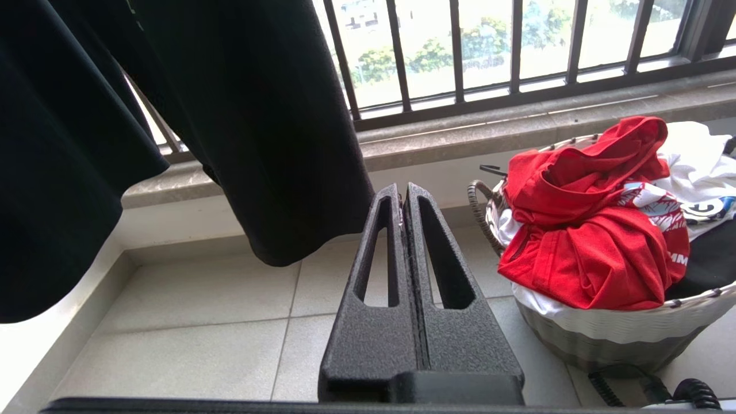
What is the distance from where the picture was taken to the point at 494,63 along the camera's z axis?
885mm

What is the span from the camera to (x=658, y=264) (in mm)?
449

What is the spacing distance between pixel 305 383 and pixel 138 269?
766 millimetres

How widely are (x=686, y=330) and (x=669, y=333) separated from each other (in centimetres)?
2.2

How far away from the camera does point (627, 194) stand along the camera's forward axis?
500mm

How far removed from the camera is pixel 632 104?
0.84 metres

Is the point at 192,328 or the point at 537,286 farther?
the point at 192,328

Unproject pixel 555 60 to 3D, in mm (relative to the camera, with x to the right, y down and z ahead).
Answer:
(448, -348, 873)

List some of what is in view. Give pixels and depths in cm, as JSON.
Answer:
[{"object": "woven basket", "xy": [603, 337], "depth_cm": 52.4}]

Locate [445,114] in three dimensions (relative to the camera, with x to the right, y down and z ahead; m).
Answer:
(0.198, -0.234, 0.922)

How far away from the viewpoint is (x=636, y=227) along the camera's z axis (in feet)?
1.52

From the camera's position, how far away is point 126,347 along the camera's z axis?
100.9 centimetres

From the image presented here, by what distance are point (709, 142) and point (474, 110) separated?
0.46 metres

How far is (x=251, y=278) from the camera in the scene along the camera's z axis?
1084 millimetres

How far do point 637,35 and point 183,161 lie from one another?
1150 millimetres

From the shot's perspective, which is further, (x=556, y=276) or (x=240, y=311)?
(x=240, y=311)

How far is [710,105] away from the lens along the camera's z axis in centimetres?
78.6

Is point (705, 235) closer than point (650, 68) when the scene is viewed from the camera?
Yes
